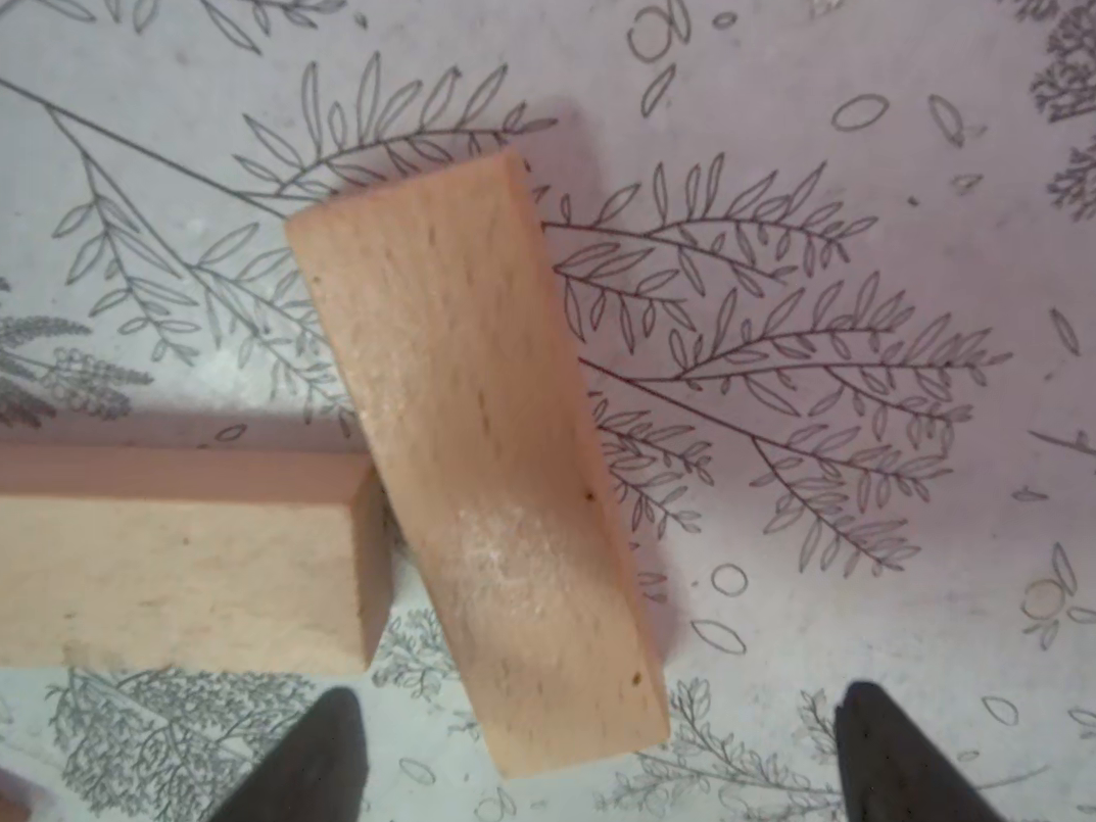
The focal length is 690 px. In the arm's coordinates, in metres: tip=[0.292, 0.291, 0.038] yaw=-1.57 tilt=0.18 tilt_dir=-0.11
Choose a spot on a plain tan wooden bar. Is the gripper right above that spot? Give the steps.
Plain tan wooden bar: pixel (476, 433)
Spot straight below the gripper: (599, 674)
Offset right in the picture ≈ -0.017 m
Offset up in the picture ≈ 0.037 m
Picture right, in the arm's axes = (cos(yaw), sin(yaw)) = (cos(-1.57), sin(-1.57)) = (0.001, -1.000)
Picture up, in the arm's axes = (-sin(yaw), cos(yaw)) = (1.000, 0.001)
Move = offset right × picture right + offset up × picture up = -0.017 × (0.001, -1.000) + 0.037 × (1.000, 0.001) = (0.037, 0.017) m
Target = tip + move = (0.292, 0.291) + (0.037, 0.017) = (0.329, 0.308) m
Distance to move = √(0.037² + 0.017²) = 0.041 m
Lined up (within 0.02 m)? 0.041 ≥ 0.02, so no
